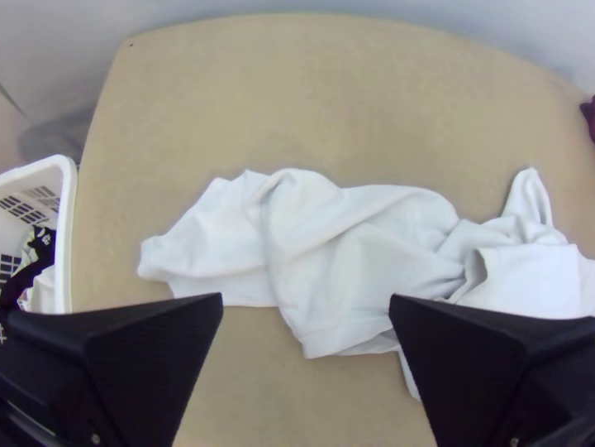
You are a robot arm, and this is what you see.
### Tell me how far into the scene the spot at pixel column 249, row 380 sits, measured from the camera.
The spot at pixel column 249, row 380 sits about 241 mm away.

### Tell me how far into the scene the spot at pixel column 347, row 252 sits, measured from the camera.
The spot at pixel column 347, row 252 sits about 236 mm away.

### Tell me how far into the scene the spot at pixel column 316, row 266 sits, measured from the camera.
The spot at pixel column 316, row 266 sits about 236 mm away.

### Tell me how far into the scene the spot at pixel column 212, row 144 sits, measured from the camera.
The spot at pixel column 212, row 144 sits about 299 mm away.

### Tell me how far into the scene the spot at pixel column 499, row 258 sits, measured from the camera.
The spot at pixel column 499, row 258 sits about 205 mm away.

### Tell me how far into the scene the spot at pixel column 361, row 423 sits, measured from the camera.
The spot at pixel column 361, row 423 sits about 232 mm away.

